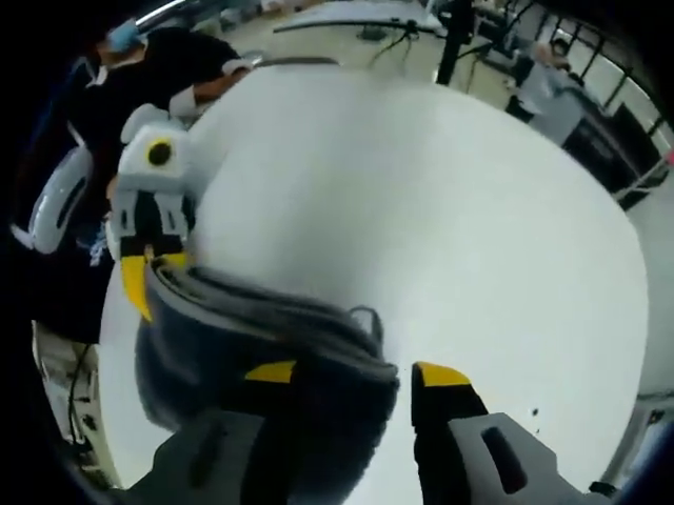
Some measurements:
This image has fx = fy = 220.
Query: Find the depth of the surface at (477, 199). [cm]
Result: about 22.2 centimetres
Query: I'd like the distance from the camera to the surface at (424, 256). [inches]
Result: about 7.9 inches
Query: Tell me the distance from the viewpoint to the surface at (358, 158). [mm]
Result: about 234 millimetres
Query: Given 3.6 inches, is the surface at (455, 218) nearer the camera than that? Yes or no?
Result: no
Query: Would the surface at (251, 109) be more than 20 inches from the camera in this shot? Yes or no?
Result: no
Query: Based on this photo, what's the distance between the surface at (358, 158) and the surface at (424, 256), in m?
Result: about 0.132 metres
